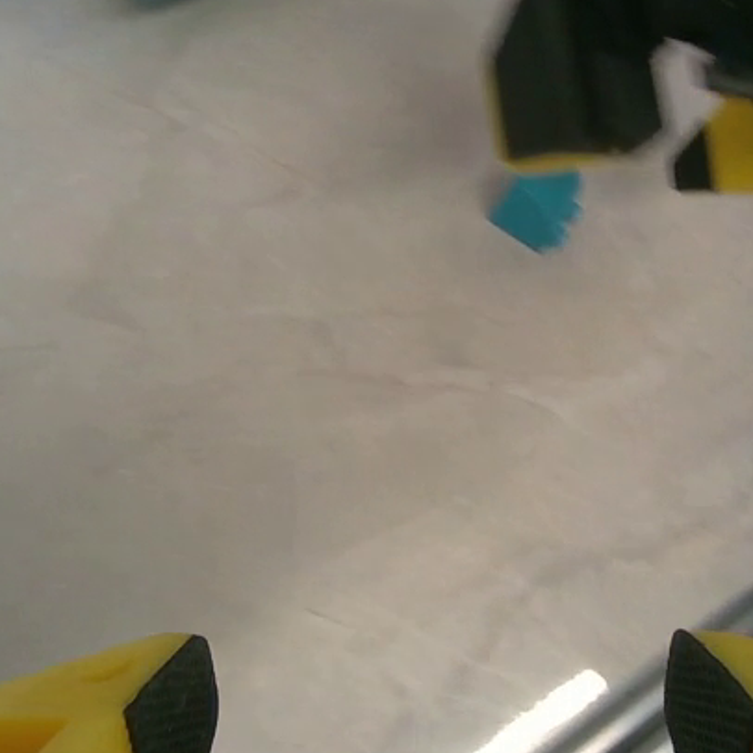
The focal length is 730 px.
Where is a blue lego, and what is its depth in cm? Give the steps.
Position in the image: (538, 208)
Opposite edges: (510, 184), (573, 222)
Size in pixels = √((573 − 510)² + (222 − 184)²) = 74 px
True size ≈ 3.3 cm
Distance = focal length × true size / size in pixels = 730 × 3.3 / 74 = 32.6 cm
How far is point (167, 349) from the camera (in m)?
0.27
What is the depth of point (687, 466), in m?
0.32
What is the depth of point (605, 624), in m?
0.29
